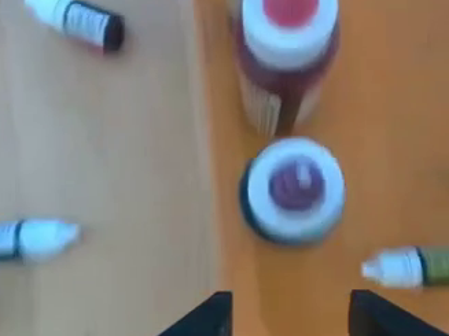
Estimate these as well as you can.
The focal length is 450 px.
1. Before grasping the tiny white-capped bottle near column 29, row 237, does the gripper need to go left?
Yes.
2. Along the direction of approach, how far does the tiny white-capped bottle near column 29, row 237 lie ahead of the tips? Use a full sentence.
The along-axis distance from the fingertips to the tiny white-capped bottle near column 29, row 237 works out to 4.0 in.
